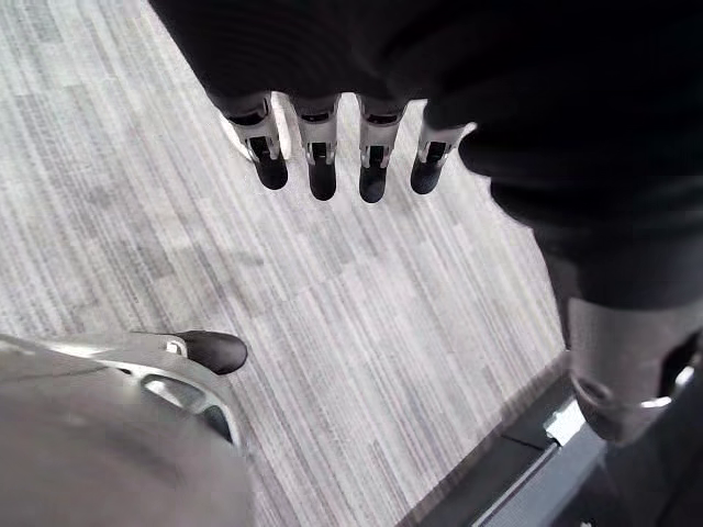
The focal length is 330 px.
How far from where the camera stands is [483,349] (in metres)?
0.748

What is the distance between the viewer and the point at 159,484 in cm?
15.2

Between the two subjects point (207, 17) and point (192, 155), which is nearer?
point (207, 17)

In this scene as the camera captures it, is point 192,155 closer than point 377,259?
Yes

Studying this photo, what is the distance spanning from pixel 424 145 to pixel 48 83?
0.679m

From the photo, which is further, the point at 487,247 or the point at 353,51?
the point at 487,247

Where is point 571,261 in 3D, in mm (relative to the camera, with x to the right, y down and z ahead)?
(43, -2, 68)

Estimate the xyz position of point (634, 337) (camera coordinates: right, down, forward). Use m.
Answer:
(0.058, 0.014, 0.071)

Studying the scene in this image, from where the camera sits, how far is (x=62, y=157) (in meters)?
0.506

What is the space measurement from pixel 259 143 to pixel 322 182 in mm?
42

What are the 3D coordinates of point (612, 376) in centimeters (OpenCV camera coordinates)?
(6.0, 2.5, 8.0)

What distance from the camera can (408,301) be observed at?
0.696 meters

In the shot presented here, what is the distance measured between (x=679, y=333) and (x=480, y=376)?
72.7 cm

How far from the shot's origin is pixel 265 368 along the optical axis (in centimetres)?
57.0

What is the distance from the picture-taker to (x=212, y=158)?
1.948 feet

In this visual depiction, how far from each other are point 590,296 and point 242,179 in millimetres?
624

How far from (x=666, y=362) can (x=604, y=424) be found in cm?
3.0

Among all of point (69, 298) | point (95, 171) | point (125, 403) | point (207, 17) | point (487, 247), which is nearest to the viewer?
point (207, 17)

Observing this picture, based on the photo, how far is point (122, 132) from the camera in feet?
1.785

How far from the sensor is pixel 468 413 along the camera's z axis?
0.704 metres

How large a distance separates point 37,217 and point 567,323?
666 mm

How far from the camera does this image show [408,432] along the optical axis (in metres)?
0.646

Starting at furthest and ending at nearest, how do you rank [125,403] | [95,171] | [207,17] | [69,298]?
[95,171], [69,298], [125,403], [207,17]
